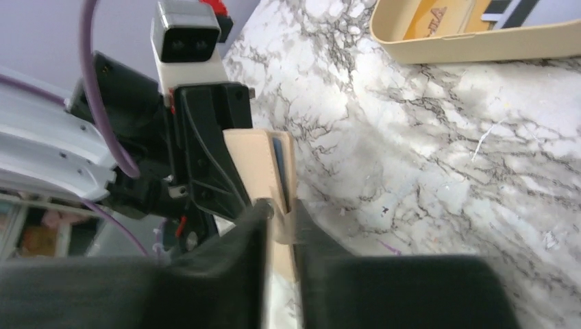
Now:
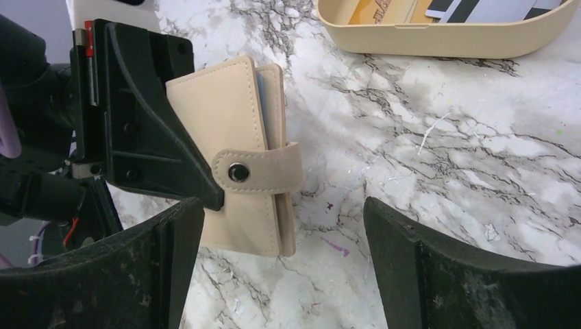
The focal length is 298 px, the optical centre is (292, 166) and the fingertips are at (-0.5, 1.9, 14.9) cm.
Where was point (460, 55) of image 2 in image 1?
[518, 58]
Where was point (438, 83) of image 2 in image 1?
[496, 88]
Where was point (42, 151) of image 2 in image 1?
[157, 162]
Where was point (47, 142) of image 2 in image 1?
[160, 157]
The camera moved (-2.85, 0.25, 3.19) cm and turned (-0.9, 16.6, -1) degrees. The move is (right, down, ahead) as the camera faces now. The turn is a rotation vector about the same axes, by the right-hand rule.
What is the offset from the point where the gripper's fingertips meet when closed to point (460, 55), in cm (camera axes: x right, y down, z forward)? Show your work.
Match in image 1: (518, 58)
Lens distortion: small
Without the rotation = (518, 58) rotated by (0.9, -16.6, 1) degrees = (406, 72)
Shift in x = 406 - 460 = -54 px
Pixels from centre = 406 - 292 = 114 px
Depth = (focal length * move right - pixels from centre * move ahead) / shift = (298 * (-2.85) - 114 * 3.19) / (-54) = (-849.3 - 363.66) / (-54) = -1212.96 / (-54) = 22.5 cm
Right of the camera: about 12.9 cm
Down from the camera: about -8.4 cm
Offset = (right, down, depth) - fingertips = (12.9, -8.4, 22.5) - (-0.5, 1.9, 14.9) = (13.4, -10.3, 7.6) cm
If I closed now, would that point be between the fingertips? no
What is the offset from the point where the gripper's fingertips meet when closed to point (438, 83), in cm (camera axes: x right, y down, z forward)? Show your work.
Match in image 1: (496, 88)
Lens distortion: small
Without the rotation = (496, 88) rotated by (0.9, -16.6, 1) degrees = (389, 96)
Shift in x = 389 - 438 = -49 px
Pixels from centre = 389 - 292 = 97 px
Depth = (focal length * move right - pixels from centre * move ahead) / shift = (298 * (-2.85) - 97 * 3.19) / (-49) = (-849.3 - 309.43) / (-49) = -1158.73 / (-49) = 23.6 cm
Right of the camera: about 11.8 cm
Down from the camera: about -6.6 cm
Offset = (right, down, depth) - fingertips = (11.8, -6.6, 23.6) - (-0.5, 1.9, 14.9) = (12.3, -8.5, 8.7) cm
If I closed now, would that point be between the fingertips? no
